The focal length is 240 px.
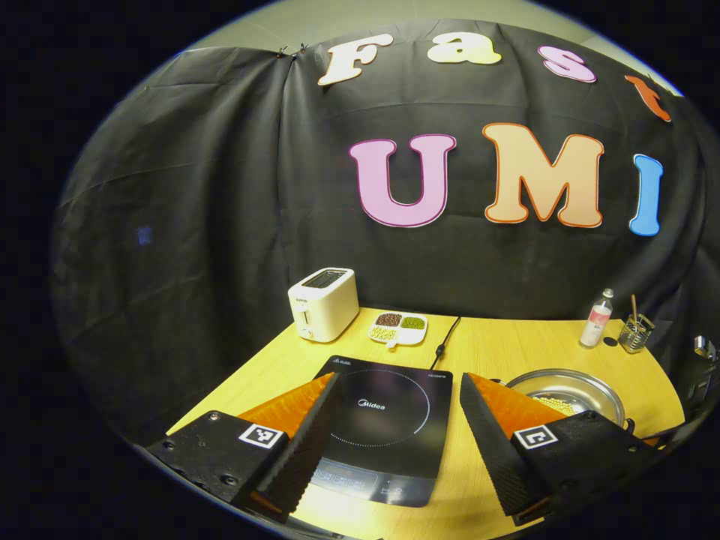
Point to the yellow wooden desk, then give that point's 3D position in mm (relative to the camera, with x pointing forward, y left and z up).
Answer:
[521,346], at (476, -400, -222)

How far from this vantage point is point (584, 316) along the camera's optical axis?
48.8 centimetres

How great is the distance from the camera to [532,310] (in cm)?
56.1

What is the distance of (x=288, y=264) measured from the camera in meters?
0.83

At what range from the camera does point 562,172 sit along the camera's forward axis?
38.4 centimetres

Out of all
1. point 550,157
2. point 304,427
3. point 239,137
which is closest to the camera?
point 304,427

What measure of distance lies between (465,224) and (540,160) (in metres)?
0.29

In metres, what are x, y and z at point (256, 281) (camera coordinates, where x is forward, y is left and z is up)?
(0.775, 0.359, -0.042)

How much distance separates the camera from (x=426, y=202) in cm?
59.3

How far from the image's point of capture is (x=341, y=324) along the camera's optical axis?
0.65 meters

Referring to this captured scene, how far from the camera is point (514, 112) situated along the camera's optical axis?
38.6 cm

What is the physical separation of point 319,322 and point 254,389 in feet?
0.82

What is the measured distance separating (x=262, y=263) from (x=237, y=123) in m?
0.57

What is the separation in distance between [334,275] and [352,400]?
1.367 feet

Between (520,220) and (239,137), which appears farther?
(239,137)

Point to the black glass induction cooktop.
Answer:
(387, 420)

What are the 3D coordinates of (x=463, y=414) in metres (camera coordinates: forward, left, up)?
(0.329, -0.173, -0.299)

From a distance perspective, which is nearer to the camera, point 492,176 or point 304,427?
point 304,427

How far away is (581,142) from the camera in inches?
12.62
